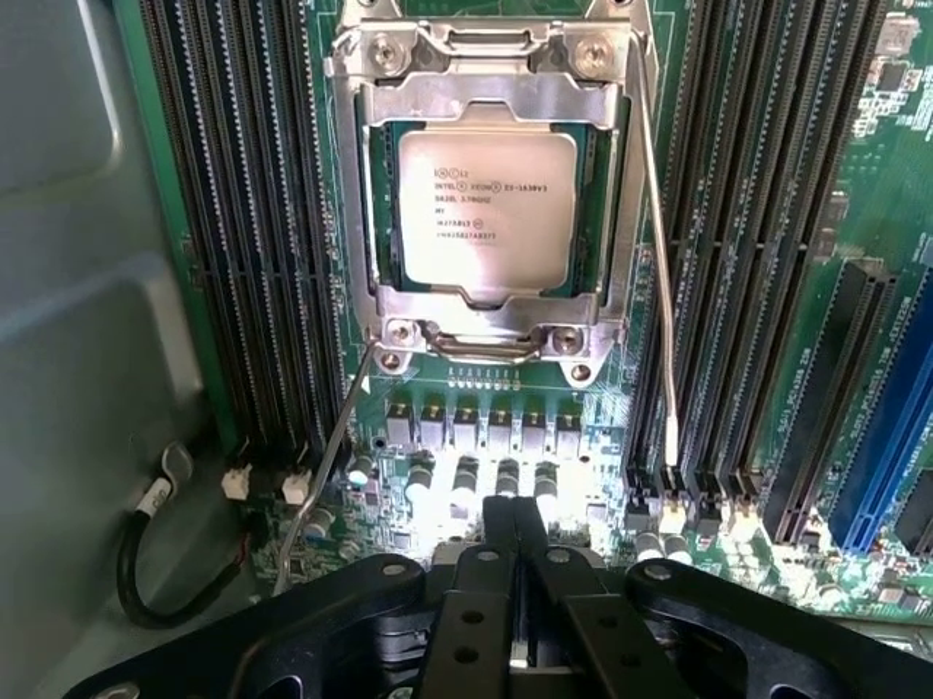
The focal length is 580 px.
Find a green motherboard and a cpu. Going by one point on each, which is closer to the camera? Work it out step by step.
Green motherboard: at (497, 450), depth: about 17.7 cm
Cpu: at (484, 204), depth: about 14.1 cm
Depths: 14.1 < 17.7
Closer: cpu
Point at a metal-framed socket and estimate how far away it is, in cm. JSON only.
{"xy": [487, 72], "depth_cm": 12.9}
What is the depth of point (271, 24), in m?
0.132
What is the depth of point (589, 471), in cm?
18.6
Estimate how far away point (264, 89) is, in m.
0.139
